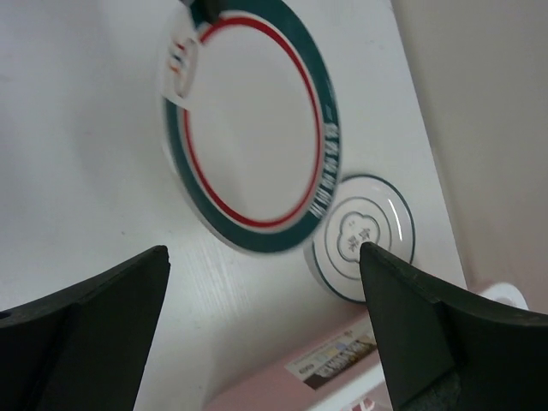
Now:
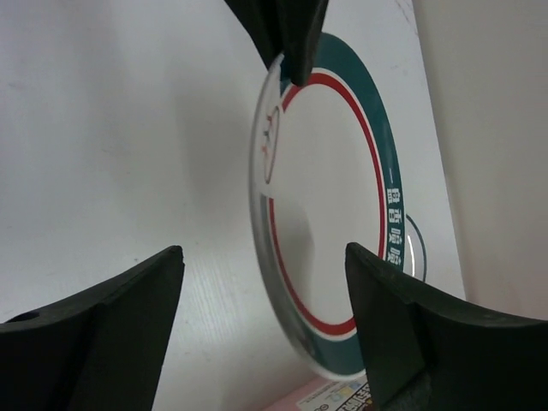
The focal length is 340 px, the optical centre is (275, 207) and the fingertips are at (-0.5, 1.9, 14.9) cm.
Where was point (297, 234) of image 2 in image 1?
[223, 165]
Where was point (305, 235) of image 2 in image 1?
[229, 167]
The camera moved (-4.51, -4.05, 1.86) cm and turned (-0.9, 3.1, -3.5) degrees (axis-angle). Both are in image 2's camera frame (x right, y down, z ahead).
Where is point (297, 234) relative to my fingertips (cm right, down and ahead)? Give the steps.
In image 1: (223, 165)
Lens distortion: small
Corrected for the turn = (223, 165) rotated by (0.9, -3.1, 3.5) degrees = (207, 155)
Parallax in x = 207 - 297 = -90 px
Pixels from centre = 207 - 275 = -68 px
Depth = (focal length × move right - pixels from centre × move ahead) / parallax = (340 × (-4.51) - (-68) × 1.86) / (-90) = (-1533.4 - (-126.48)) / (-90) = -1406.92 / (-90) = 15.6 cm
Right of the camera = (x - centre x) × depth / focal length = (297 - 275) × 15.6 / 340 = 1.0 cm
Down from the camera = (y - centre y) × depth / focal length = (234 - 207) × 15.6 / 340 = 1.2 cm
Offset = (right, down, depth) - fingertips = (1.0, 1.2, 15.6) - (-0.5, 1.9, 14.9) = (1.5, -0.7, 0.7) cm
Between the fingers? maybe
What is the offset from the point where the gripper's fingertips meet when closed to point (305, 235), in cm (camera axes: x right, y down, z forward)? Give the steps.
In image 1: (229, 167)
Lens distortion: small
Corrected for the turn = (229, 167) rotated by (0.9, -3.1, 3.5) degrees = (213, 158)
Parallax in x = 213 - 305 = -92 px
Pixels from centre = 213 - 275 = -62 px
Depth = (focal length × move right - pixels from centre × move ahead) / parallax = (340 × (-4.51) - (-62) × 1.86) / (-92) = (-1533.4 - (-115.32)) / (-92) = -1418.08 / (-92) = 15.4 cm
Right of the camera = (x - centre x) × depth / focal length = (305 - 275) × 15.4 / 340 = 1.4 cm
Down from the camera = (y - centre y) × depth / focal length = (235 - 207) × 15.4 / 340 = 1.3 cm
Offset = (right, down, depth) - fingertips = (1.4, 1.3, 15.4) - (-0.5, 1.9, 14.9) = (1.9, -0.6, 0.5) cm
Between the fingers? maybe
